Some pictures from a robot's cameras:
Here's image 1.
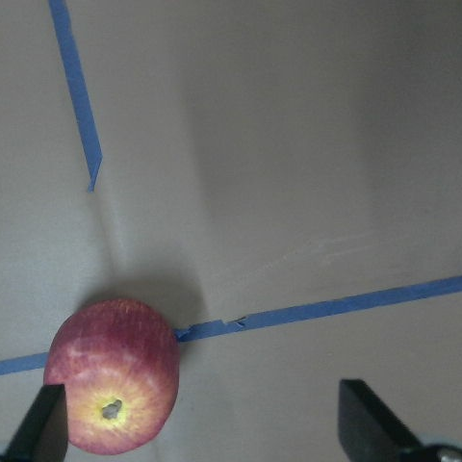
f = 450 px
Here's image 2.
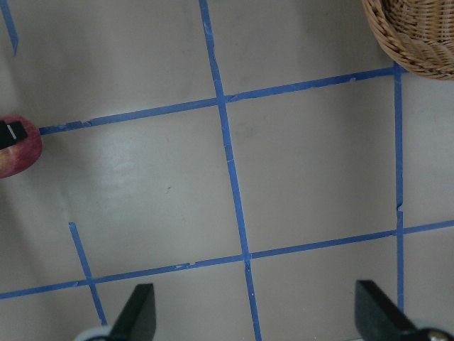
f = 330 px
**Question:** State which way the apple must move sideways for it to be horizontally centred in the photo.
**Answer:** right

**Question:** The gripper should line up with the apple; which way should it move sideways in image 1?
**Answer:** left

